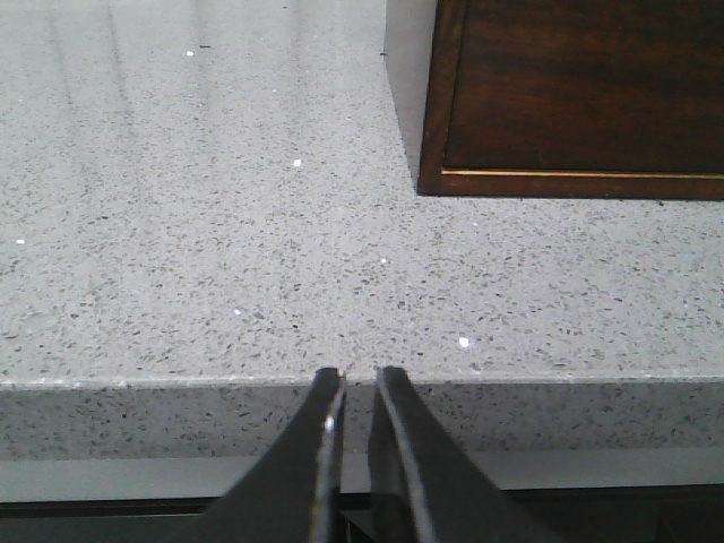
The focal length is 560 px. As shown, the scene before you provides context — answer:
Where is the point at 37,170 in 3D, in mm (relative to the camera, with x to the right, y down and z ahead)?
(-168, -41, 291)

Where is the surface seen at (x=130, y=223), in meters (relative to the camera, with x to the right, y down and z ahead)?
(-0.104, -0.011, 0.252)

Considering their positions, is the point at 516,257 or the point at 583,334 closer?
the point at 583,334

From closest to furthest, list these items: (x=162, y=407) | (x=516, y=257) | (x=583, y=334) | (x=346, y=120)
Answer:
(x=162, y=407), (x=583, y=334), (x=516, y=257), (x=346, y=120)

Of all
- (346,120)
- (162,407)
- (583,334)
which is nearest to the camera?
(162,407)

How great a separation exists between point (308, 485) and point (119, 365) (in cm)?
13.2

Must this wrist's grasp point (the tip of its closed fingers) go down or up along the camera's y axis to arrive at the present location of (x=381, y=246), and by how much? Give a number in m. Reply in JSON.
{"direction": "up", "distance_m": 0.034}

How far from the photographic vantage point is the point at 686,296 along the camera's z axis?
0.222m

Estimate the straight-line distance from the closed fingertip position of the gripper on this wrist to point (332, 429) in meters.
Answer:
0.031

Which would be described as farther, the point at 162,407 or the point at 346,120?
the point at 346,120

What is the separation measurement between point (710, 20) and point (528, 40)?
77mm

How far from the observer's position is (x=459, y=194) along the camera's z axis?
0.919 feet

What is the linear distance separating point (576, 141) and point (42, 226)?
24.7 centimetres

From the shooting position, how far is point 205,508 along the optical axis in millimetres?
200

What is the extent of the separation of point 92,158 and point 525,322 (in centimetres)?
24.1

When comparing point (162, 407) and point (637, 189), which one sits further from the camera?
point (637, 189)

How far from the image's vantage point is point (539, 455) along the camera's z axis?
200 mm

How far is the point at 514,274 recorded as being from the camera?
9.07 inches

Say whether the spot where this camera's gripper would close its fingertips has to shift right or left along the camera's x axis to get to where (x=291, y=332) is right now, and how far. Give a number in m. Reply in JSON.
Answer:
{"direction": "left", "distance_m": 0.025}

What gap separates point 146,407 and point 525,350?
0.419ft

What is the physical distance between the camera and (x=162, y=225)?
252mm

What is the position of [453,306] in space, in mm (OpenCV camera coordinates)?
(34, 22, 212)

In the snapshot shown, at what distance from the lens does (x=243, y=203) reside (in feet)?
0.888

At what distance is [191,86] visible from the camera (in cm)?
40.8

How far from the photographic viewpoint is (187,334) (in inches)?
7.68

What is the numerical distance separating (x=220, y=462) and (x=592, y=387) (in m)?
0.129

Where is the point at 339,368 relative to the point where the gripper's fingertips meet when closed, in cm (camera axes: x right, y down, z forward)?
(-0.7, 0.6, 6.8)
